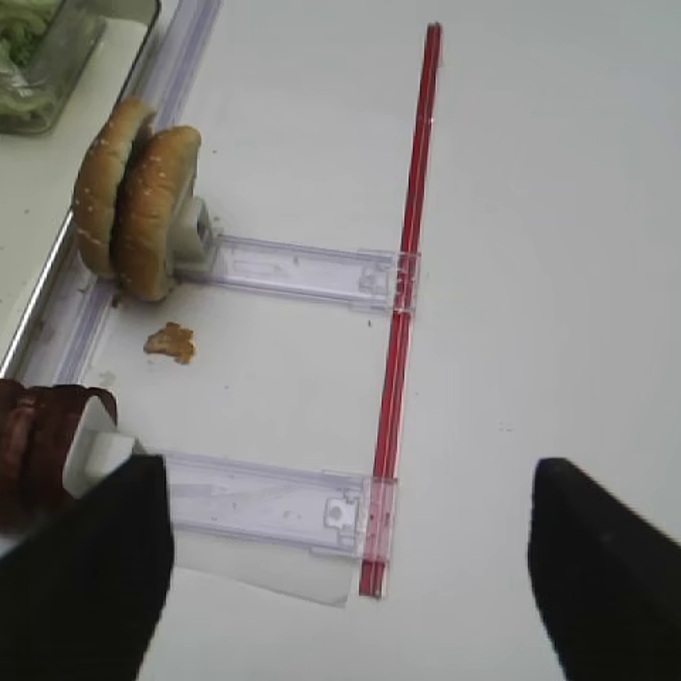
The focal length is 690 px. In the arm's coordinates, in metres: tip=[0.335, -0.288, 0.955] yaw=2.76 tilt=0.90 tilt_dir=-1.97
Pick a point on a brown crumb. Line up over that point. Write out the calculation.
Brown crumb: at (172, 341)
Going straight down, the gripper lands at: (338, 633)
Gap right in the picture ≈ -0.089 m
Gap up in the picture ≈ 0.140 m
Picture right, in the arm's axes = (cos(yaw), sin(yaw)) = (cos(2.76), sin(2.76)) = (-0.928, 0.372)
Picture up, in the arm's axes = (-sin(yaw), cos(yaw)) = (-0.372, -0.928)
Move = gap right × picture right + gap up × picture up = -0.089 × (-0.928, 0.372) + 0.140 × (-0.372, -0.928) = (0.031, -0.163) m
Target = tip + move = (0.335, -0.288) + (0.031, -0.163) = (0.366, -0.451) m
Distance to move = √(0.031² + (-0.163)²) = 0.166 m
Lined up before moving (within 0.02 m)? 0.166 ≥ 0.02, so no
